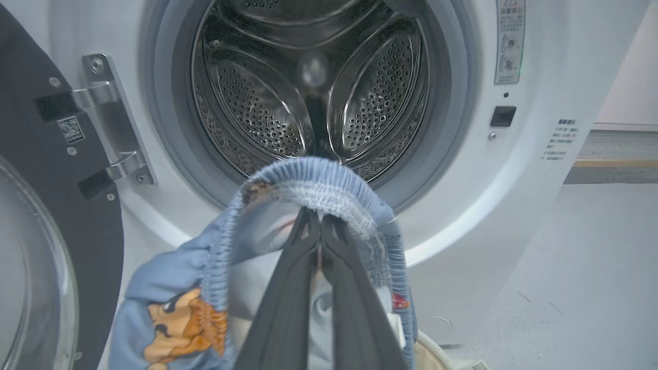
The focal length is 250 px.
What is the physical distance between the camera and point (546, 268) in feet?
2.244

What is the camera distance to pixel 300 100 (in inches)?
23.95

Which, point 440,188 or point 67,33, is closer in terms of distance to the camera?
point 67,33

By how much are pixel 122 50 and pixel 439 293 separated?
1.666 feet

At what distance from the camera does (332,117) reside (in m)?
0.637

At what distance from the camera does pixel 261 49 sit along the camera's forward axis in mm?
532

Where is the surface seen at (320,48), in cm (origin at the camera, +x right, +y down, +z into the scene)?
(-1.2, -27.6, 53.6)

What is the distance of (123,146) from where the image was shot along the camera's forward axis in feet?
0.884

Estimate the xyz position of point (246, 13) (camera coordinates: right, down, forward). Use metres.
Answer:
(-0.154, -0.322, 0.488)

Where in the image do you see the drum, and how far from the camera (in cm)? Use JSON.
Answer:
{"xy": [308, 76], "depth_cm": 57.4}

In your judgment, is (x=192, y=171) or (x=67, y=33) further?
(x=192, y=171)

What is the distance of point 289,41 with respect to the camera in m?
0.525

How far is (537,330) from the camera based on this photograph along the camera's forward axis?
0.544m

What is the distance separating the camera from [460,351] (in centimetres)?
51.0

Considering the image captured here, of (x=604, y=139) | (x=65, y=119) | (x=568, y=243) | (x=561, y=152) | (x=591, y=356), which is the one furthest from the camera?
(x=604, y=139)

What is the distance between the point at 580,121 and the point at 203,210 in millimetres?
440

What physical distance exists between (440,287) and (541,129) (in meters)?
0.266

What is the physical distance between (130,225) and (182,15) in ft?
0.839
